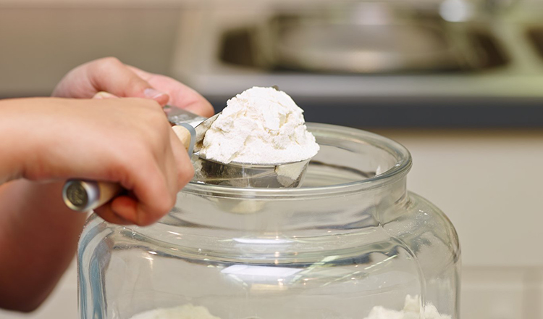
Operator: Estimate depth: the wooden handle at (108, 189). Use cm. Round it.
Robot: Somewhere near 51 centimeters.
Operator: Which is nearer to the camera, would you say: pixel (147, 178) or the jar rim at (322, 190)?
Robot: It looks like pixel (147, 178) is nearer.
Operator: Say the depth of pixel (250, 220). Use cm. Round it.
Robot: Maybe 60 centimeters.
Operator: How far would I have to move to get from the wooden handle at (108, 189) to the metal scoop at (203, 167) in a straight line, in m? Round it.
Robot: Somewhere around 0.13 meters.
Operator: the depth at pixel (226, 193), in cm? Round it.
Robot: Approximately 58 centimeters.
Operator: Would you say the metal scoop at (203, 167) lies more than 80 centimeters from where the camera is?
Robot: no
